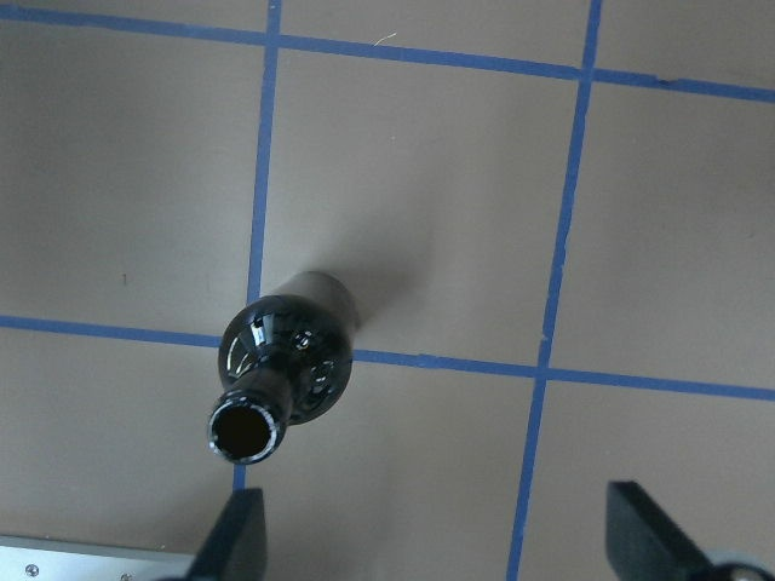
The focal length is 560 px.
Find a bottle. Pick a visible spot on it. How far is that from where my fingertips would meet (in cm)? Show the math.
Where the fingertips would meet: pixel (432, 497), depth ≈ 16.0 cm
Bottle: pixel (286, 345), depth ≈ 28.3 cm
Ahead = object depth - fingertip depth = 28.3 - 16.0 = 12.3 cm
Right of the fingertips ≈ -6.6 cm
Down from the fingertips ≈ -3.0 cm
Total distance = √(ahead² + right² + down²) = √(12.3² + (-6.6)² + (-3.0)²) = 14.3 cm
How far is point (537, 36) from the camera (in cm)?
42.4
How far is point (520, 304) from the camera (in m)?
0.45
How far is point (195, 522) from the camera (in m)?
0.48
